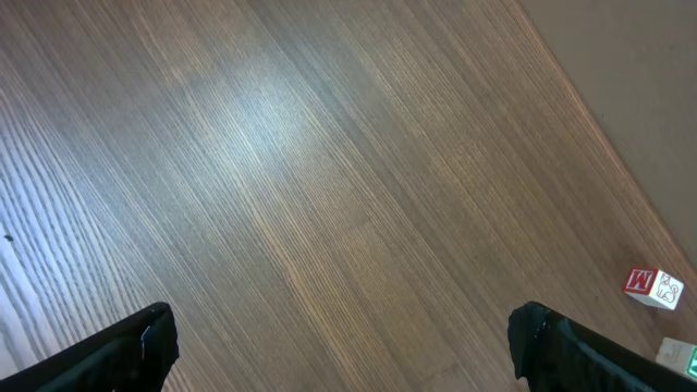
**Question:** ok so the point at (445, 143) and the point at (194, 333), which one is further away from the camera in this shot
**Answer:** point at (445, 143)

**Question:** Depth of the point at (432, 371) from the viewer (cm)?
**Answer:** 34.2

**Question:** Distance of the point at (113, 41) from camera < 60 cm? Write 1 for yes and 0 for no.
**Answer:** 1

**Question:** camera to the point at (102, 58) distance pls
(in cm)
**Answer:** 34.4

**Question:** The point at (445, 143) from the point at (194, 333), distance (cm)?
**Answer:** 30.9

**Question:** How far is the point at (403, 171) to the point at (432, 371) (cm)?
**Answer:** 19.9

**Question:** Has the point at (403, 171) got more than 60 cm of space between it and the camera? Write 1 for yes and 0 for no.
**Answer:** 0

